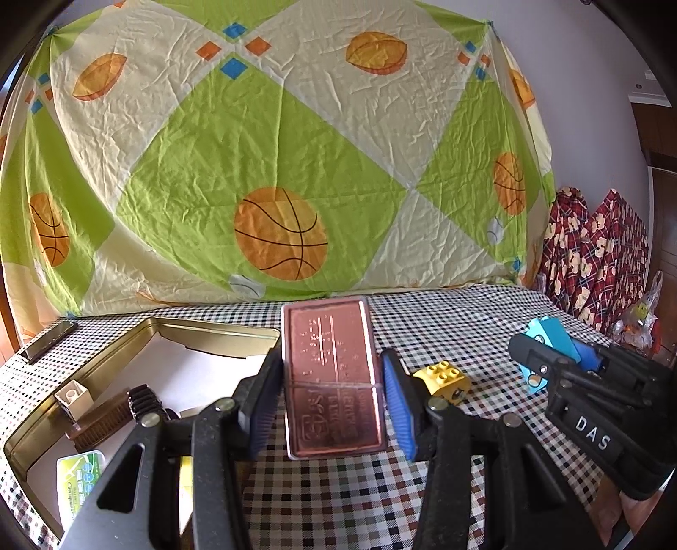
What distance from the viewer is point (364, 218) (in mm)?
433

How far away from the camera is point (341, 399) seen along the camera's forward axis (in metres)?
0.10

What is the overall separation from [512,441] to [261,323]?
14.81 inches

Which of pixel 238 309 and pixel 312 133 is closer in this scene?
pixel 312 133

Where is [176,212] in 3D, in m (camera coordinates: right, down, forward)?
(-0.250, -0.124, 0.352)

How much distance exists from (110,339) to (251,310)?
0.27 meters

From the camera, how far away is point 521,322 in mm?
376

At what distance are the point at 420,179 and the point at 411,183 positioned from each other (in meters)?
0.02

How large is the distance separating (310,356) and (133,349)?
278 mm

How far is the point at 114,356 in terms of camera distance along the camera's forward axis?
212mm

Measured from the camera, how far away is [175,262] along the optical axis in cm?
39.2

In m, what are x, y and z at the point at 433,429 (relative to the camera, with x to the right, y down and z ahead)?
(0.032, 0.044, 0.068)

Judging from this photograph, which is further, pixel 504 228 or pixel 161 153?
pixel 504 228

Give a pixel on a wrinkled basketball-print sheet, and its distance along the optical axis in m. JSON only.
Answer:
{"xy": [275, 169], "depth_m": 0.370}

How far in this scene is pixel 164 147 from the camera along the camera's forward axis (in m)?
0.31

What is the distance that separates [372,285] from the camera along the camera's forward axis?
485mm

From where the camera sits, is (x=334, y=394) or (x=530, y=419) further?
(x=530, y=419)

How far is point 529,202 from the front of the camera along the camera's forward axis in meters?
0.53
